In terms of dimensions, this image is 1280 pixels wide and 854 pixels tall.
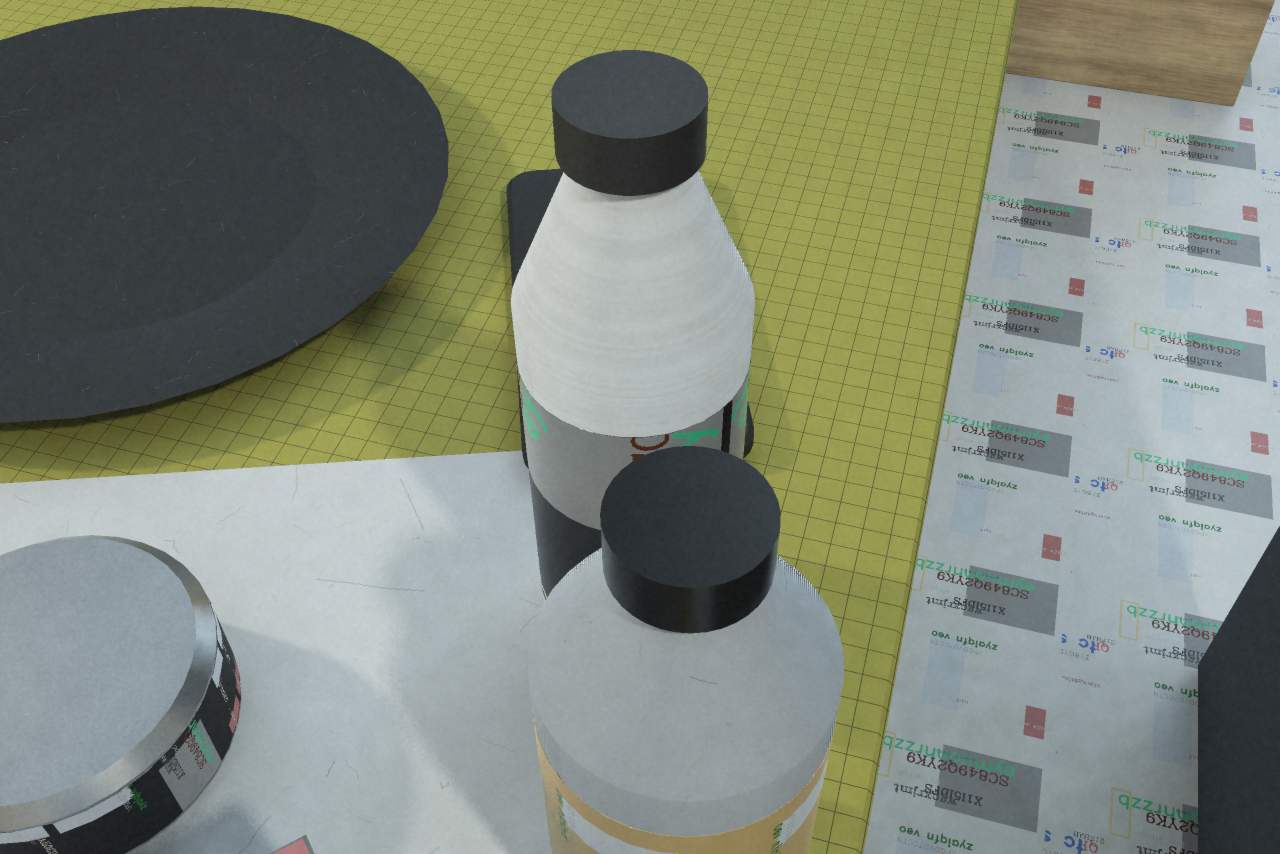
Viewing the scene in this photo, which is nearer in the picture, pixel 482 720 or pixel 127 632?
pixel 127 632

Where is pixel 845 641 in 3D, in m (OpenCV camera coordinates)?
(0.058, 0.061, 0.363)

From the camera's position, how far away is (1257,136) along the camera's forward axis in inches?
81.28

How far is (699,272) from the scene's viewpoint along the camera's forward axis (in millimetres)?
261

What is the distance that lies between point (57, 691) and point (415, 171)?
0.245 meters

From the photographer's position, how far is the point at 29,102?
532 millimetres

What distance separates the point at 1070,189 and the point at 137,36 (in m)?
1.681

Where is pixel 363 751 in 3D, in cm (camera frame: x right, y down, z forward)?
(-7.3, 8.6, 34.0)

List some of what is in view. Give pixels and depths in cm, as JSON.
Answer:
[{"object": "bottle", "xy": [684, 672], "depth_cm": 21.8}]

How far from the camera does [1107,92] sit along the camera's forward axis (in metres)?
2.152

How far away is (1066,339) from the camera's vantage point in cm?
175.2

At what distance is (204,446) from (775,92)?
0.923 feet

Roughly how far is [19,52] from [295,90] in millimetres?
122

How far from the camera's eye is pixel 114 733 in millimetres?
305

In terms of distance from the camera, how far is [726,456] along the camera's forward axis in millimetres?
222

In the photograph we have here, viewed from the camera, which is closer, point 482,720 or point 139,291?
point 482,720

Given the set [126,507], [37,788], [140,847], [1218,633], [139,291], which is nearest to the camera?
[37,788]

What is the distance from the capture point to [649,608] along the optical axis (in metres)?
0.210
